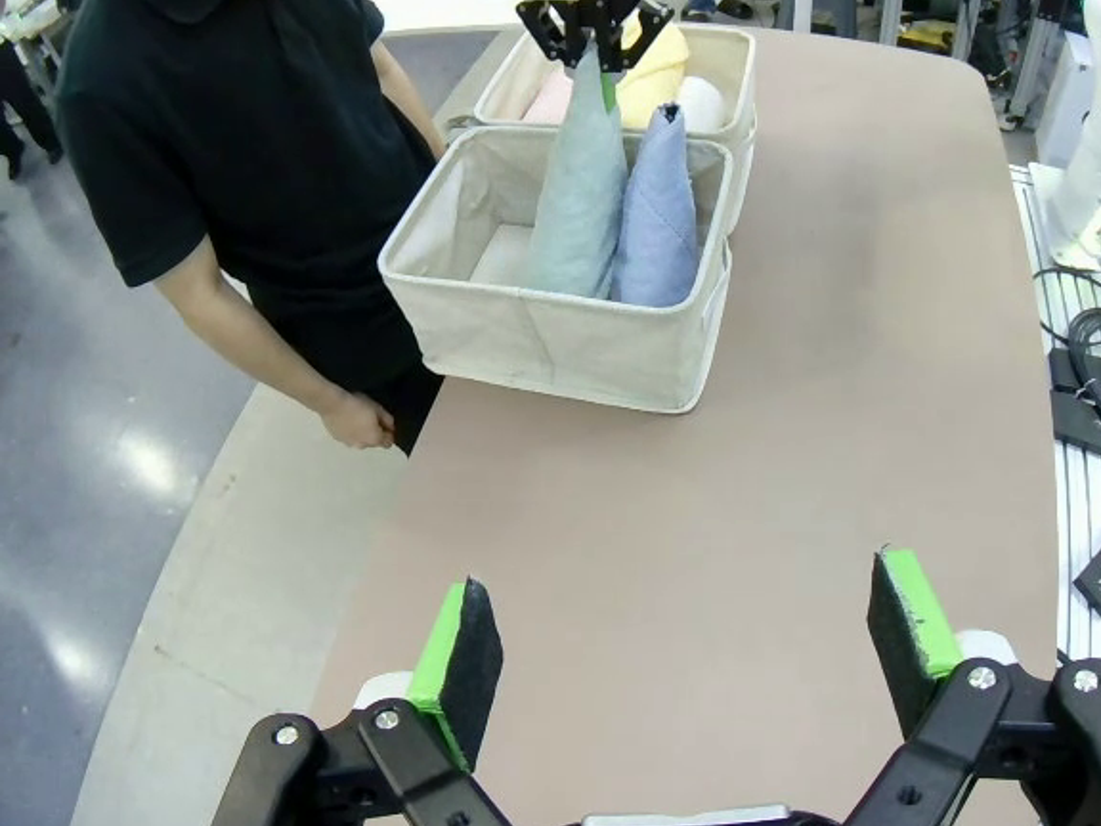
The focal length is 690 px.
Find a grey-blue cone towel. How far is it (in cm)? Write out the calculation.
Pixel: (660, 207)
Opposite edges: (624, 199), (696, 209)
Size in pixels = sqrt((696 - 624)**2 + (209 - 199)**2) = 73 px
Physical size ~ 6.4 cm
Distance from the camera = focal length * physical size / size in pixels = 690 * 6.4 / 73 = 60.5 cm
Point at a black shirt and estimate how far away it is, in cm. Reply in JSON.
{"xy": [230, 92], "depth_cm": 54.0}
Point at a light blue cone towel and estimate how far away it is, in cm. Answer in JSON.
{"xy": [580, 197], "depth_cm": 58.4}
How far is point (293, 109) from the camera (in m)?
0.607
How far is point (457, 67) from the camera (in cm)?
261.5
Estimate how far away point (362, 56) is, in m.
0.679
